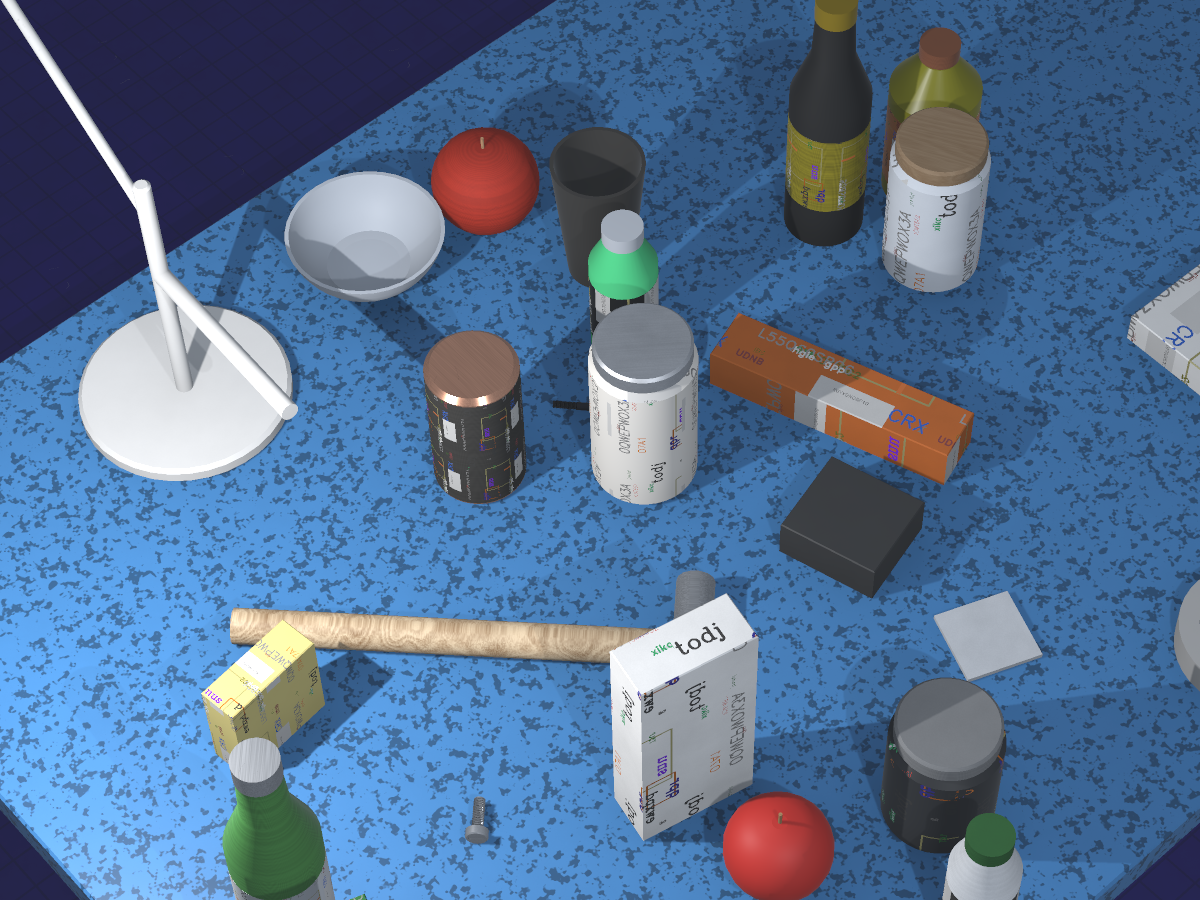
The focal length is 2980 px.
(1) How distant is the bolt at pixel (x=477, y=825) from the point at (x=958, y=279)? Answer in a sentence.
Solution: Measured in 3D, the distance from the point at (x=958, y=279) to the bolt at pixel (x=477, y=825) is 57 cm.
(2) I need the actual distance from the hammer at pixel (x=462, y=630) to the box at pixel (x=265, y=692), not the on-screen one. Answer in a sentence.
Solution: The 3D distance between the hammer at pixel (x=462, y=630) and the box at pixel (x=265, y=692) comes to 15 cm.
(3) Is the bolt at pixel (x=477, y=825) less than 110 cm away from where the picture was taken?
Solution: No.
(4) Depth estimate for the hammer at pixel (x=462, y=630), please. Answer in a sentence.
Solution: In camera coordinates, the hammer at pixel (x=462, y=630) has a depth of 202 cm.
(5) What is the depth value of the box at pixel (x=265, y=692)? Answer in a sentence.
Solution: The depth at the box at pixel (x=265, y=692) is 193 cm.
